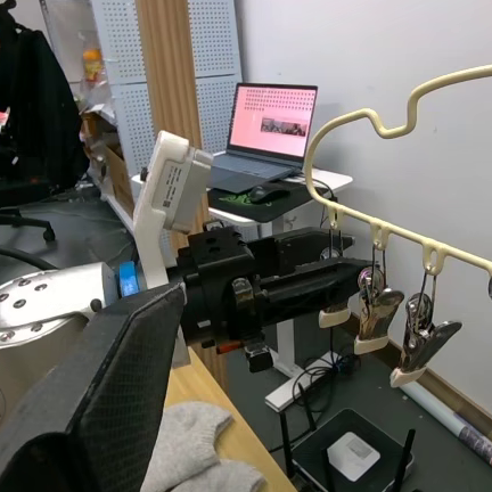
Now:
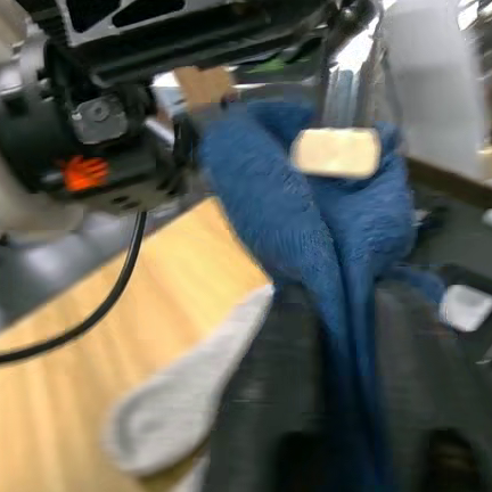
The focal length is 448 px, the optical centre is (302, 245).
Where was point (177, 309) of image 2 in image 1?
hidden
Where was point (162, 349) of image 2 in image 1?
hidden
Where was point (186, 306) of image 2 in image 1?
hidden
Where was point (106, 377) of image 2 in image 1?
hidden
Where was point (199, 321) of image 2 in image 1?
hidden
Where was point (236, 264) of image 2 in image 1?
hidden
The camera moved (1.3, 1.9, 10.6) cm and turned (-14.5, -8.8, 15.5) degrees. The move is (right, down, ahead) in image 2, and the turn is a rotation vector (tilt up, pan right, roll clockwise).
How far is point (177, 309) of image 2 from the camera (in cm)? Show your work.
Match in image 1: hidden, so can't triangulate
Depth ≈ 41.2 cm
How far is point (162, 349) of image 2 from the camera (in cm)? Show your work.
Match in image 1: hidden, so can't triangulate
Depth ≈ 37.8 cm
